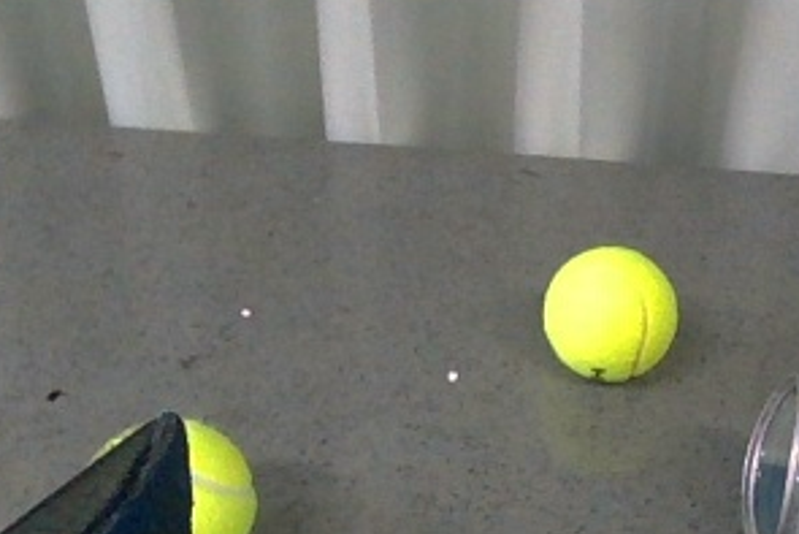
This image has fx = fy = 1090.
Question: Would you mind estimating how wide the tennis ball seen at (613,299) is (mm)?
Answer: Something like 64 mm.

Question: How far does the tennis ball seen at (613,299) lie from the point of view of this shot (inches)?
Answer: Looks like 21 in.

